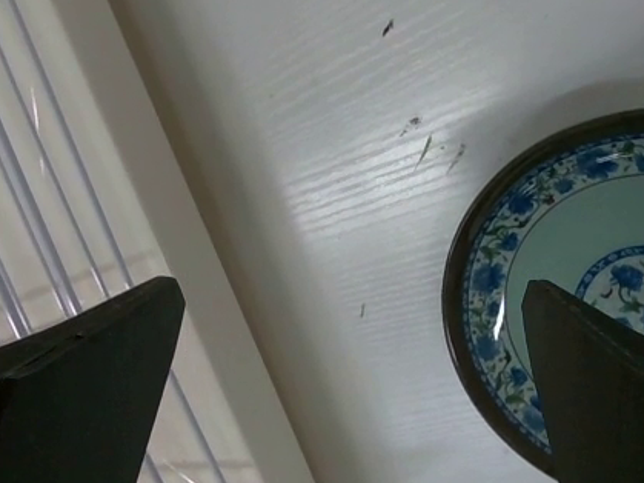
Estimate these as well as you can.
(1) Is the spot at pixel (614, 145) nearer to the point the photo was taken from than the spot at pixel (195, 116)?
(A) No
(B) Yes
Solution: B
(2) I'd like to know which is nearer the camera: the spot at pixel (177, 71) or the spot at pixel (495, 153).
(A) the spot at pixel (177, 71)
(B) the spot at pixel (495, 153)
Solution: B
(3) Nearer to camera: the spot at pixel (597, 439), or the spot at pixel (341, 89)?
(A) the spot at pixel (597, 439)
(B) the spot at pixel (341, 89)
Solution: A
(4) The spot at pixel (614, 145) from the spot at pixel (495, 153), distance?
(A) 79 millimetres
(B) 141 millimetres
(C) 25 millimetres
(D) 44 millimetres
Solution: D
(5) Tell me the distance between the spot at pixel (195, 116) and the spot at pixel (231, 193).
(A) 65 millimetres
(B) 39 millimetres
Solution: B
